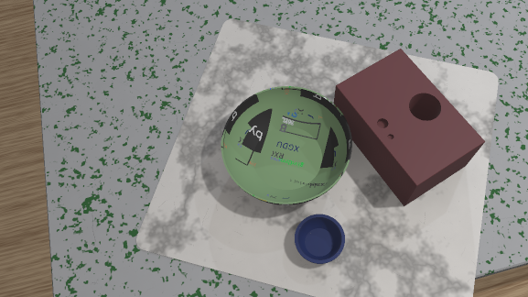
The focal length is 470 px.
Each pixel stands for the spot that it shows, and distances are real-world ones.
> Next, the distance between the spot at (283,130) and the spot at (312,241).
15 cm
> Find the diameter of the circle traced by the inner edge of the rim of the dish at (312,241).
5 cm
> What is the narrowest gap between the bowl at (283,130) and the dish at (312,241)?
2 cm
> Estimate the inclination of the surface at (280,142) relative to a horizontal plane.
0 degrees
